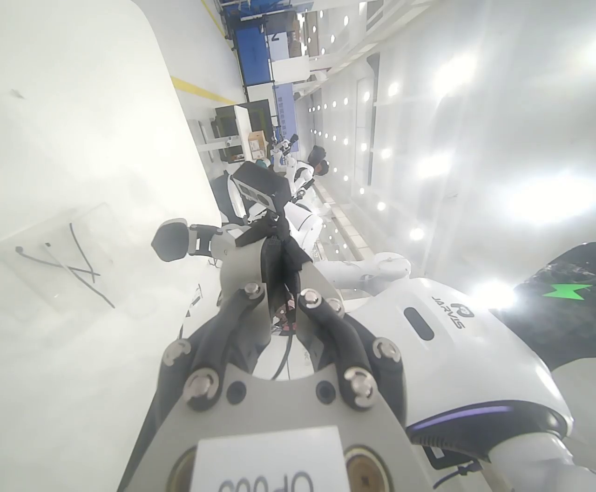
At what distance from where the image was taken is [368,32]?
437.9 cm

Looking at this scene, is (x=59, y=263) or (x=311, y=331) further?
(x=59, y=263)

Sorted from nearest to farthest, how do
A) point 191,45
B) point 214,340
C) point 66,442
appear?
point 214,340
point 66,442
point 191,45

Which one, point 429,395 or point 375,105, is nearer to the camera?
point 429,395

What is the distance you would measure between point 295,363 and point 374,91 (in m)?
6.453

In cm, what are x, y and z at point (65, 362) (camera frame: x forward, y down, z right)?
(22.9, 13.0, -24.4)

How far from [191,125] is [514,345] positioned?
275.4 centimetres

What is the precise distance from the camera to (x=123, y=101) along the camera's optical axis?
394 millimetres

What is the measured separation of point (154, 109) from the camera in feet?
1.611

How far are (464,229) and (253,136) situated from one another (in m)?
4.003

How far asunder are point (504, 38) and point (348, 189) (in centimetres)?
406.0

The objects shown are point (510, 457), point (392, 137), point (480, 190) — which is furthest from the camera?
point (392, 137)

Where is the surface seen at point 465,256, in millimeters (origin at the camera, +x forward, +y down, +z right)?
(3845, 225, 3310)

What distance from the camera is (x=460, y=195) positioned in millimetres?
3713

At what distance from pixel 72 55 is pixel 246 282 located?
1.513 feet

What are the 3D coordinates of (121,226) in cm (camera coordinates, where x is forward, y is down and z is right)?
(34.0, -2.9, -27.0)

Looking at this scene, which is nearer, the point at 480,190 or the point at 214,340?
the point at 214,340

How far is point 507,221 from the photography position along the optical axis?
3157mm

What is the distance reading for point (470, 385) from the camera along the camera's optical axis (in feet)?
1.010

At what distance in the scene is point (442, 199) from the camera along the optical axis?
4013mm

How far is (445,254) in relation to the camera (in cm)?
419.7

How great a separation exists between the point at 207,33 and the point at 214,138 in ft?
6.222

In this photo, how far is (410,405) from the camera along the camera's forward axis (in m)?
0.339
